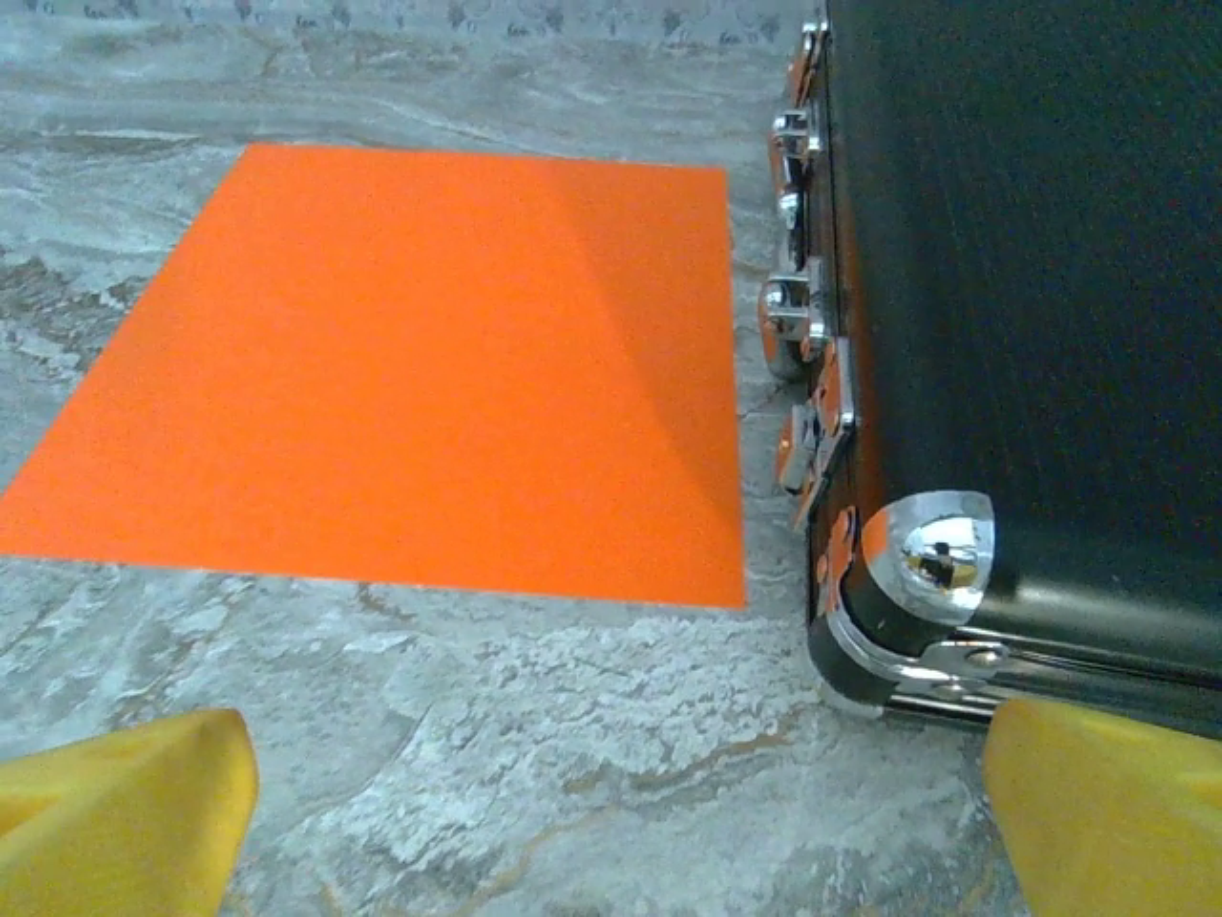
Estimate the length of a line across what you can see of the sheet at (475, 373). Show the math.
Real size ≈ 19.7 cm
Opposite edges: (103, 350), (734, 389)
Size in the image = √((734 - 103)² + (389 - 350)²) = 632 px
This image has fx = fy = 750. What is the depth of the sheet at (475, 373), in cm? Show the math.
Distance from the camera = focal length · real size / size in the image = 750 · 19.7 / 632 = 23.4 cm
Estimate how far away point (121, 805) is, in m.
0.071
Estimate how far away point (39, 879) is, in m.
0.062
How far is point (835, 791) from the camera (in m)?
0.156
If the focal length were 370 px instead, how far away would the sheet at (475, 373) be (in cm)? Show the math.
Distance from the camera = focal length · real size / size in the image = 370 · 19.7 / 632 = 11.5 cm
